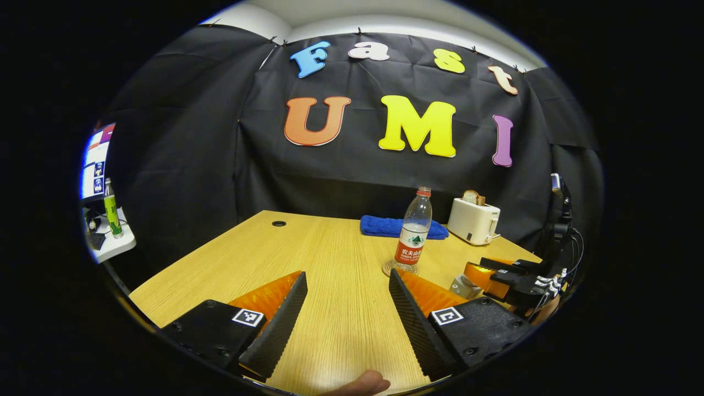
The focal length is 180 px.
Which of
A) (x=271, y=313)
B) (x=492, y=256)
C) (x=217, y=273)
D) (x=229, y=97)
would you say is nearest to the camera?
(x=271, y=313)

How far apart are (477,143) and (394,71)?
1.802 ft

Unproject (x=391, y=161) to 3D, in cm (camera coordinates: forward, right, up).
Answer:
(67.7, 16.3, 17.5)

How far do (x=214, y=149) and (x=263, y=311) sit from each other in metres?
0.773

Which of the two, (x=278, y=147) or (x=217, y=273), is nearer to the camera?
(x=217, y=273)

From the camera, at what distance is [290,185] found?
723mm

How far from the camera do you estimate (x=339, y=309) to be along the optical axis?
22.7cm

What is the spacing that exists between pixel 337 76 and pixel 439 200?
0.819 m

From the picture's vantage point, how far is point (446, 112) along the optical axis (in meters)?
0.603

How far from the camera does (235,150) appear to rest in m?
0.649

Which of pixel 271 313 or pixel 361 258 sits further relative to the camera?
pixel 361 258

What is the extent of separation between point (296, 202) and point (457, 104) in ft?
3.011

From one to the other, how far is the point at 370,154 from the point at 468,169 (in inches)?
17.19

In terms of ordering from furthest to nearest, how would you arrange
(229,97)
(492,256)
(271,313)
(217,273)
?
(229,97) → (492,256) → (217,273) → (271,313)

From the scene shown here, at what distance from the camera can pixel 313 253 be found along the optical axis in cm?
41.2

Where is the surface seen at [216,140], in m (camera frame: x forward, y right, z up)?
(0.539, -0.576, 0.290)

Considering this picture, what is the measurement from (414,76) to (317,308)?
3.355ft

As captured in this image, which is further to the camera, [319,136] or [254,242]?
[319,136]

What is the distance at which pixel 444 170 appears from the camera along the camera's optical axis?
2.150 ft

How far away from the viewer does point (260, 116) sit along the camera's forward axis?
643mm

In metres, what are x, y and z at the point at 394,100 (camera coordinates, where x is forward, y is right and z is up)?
(0.629, 0.190, 0.495)

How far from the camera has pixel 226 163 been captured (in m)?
0.617

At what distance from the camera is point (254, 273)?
28.7 centimetres
